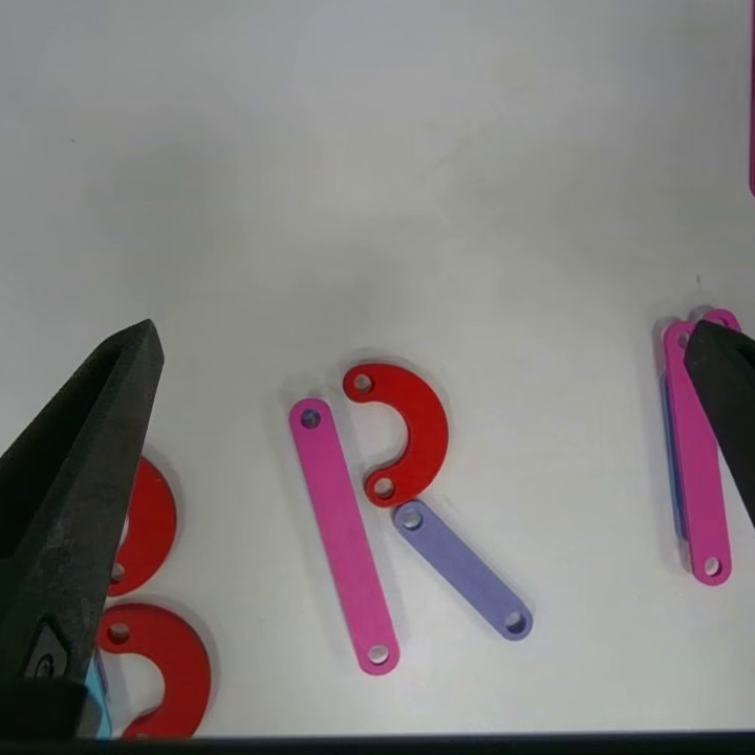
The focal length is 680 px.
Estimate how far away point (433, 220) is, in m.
0.335
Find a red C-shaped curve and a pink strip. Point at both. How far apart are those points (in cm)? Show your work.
Red C-shaped curve: at (385, 384), depth ~ 32.4 cm
Pink strip: at (362, 599), depth ~ 31.2 cm
Gap across the image ~ 9.9 cm
Depth gap = 32.4 - 31.2 = 1.2 cm
Total distance = sqrt(gap across the image**2 + depth gap**2) = sqrt(9.9**2 + 1.2**2) = 10.0 cm
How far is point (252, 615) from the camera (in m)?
0.317
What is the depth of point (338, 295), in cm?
32.8
